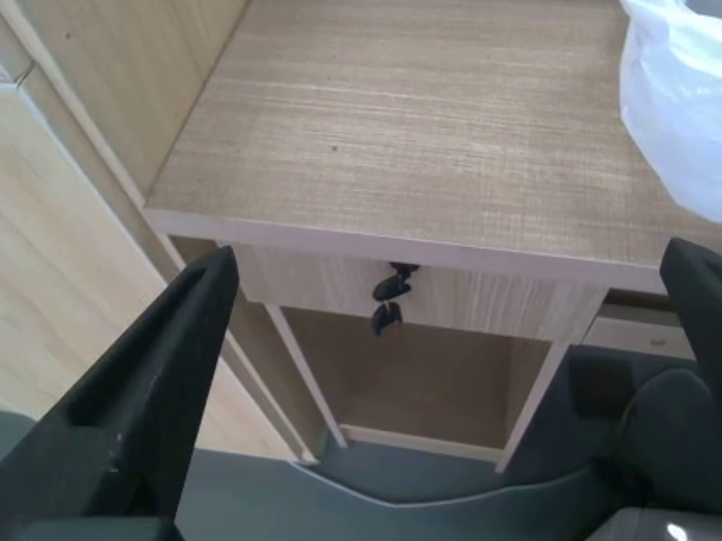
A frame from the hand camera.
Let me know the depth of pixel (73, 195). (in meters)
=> 0.358 meters
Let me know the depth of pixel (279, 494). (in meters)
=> 0.943 meters
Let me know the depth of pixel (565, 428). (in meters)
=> 0.954 meters
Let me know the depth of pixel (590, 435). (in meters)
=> 0.943 meters
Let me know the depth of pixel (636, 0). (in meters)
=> 0.279 meters
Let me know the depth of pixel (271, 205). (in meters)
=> 0.369 meters
